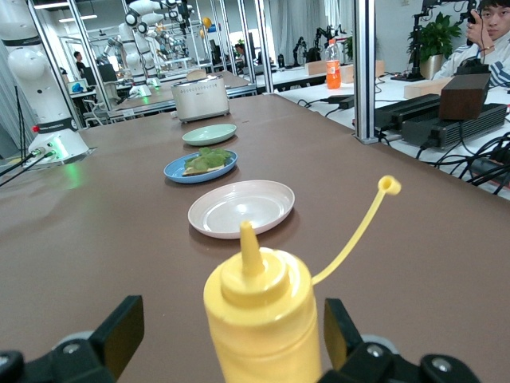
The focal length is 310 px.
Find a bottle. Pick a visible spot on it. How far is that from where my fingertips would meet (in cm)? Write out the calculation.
Where the fingertips would meet: pixel (236, 305), depth ≈ 16.4 cm
Bottle: pixel (259, 298), depth ≈ 15.0 cm
Ahead = object depth − fingertip depth = 15.0 − 16.4 = -1.4 cm
Right of the fingertips ≈ 1.2 cm
Down from the fingertips ≈ -0.8 cm
Total distance = √(ahead² + right² + down²) = √((-1.4)² + 1.2² + (-0.8)²) = 2.0 cm
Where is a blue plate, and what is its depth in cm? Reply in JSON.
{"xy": [174, 171], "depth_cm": 82.7}
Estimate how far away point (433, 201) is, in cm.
52.1
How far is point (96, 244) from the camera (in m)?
0.565
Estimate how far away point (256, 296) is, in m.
0.149
